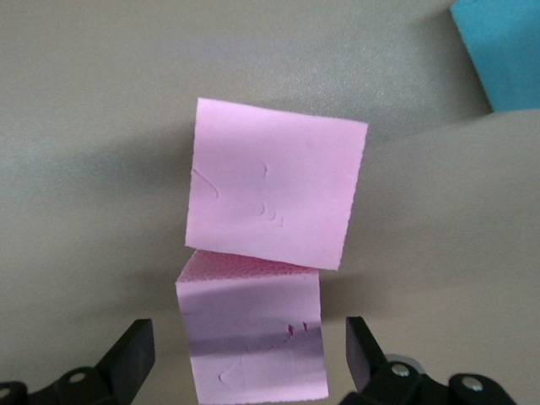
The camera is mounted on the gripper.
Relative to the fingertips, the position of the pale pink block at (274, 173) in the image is higher.
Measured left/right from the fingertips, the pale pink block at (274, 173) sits 0.011 meters right.
